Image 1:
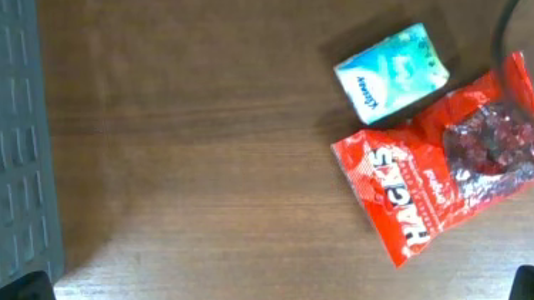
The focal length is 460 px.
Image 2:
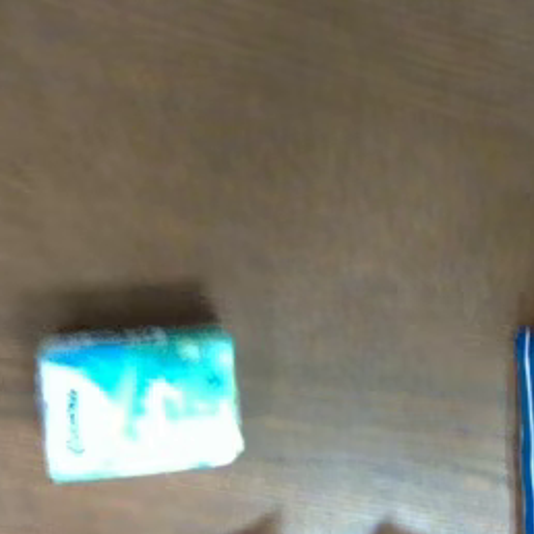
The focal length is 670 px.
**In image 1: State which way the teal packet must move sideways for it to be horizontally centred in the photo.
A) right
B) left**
B)

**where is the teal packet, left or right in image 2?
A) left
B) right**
A)

